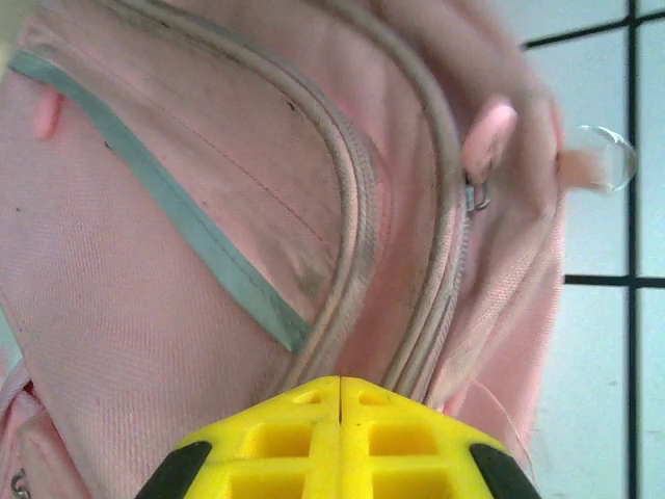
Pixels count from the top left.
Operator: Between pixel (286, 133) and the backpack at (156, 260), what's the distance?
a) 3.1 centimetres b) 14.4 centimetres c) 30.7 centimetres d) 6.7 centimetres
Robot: d) 6.7 centimetres
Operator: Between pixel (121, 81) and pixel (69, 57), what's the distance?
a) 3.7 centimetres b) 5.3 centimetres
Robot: a) 3.7 centimetres
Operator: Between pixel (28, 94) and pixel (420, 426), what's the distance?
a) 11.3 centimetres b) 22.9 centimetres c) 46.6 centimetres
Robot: b) 22.9 centimetres
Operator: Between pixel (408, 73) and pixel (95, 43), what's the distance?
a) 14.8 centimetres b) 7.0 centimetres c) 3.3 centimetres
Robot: a) 14.8 centimetres
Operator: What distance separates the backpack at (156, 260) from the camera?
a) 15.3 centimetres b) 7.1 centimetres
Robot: a) 15.3 centimetres
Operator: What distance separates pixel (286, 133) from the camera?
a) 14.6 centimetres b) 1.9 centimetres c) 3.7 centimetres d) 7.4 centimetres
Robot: a) 14.6 centimetres
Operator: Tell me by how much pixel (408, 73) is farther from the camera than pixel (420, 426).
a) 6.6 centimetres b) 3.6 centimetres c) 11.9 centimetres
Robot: a) 6.6 centimetres
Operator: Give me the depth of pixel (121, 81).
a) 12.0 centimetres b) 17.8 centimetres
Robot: b) 17.8 centimetres
